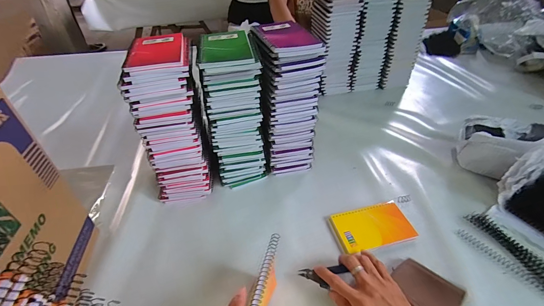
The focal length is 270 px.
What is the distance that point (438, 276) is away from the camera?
0.415 m

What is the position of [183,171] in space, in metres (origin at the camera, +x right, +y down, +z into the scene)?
(-0.165, 0.035, 0.514)

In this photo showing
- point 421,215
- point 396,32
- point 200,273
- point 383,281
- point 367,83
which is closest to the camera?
point 383,281

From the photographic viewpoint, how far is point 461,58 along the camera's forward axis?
1.077 m

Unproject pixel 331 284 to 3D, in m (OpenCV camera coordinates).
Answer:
(0.082, 0.183, 0.381)

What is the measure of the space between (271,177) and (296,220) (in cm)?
12.1

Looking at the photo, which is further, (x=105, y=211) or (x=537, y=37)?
(x=537, y=37)

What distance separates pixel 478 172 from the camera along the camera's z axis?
584 millimetres

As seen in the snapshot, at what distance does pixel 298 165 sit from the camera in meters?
0.603

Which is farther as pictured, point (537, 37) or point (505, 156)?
point (537, 37)

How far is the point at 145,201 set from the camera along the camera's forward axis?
1.824 feet

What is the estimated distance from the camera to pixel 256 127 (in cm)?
50.2

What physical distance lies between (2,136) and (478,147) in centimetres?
76.0

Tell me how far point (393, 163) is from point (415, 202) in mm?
118

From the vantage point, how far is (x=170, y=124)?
1.501 feet

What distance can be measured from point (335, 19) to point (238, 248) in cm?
60.8

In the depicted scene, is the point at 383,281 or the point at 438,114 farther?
the point at 438,114

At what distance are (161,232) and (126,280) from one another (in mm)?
95

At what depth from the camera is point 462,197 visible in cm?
54.7

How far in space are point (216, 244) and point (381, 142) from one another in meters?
0.466

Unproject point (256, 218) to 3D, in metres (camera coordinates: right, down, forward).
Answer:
(-0.030, 0.123, 0.516)

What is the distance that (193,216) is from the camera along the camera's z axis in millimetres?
519

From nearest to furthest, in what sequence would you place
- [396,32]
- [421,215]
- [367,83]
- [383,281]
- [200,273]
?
[383,281] → [200,273] → [421,215] → [396,32] → [367,83]
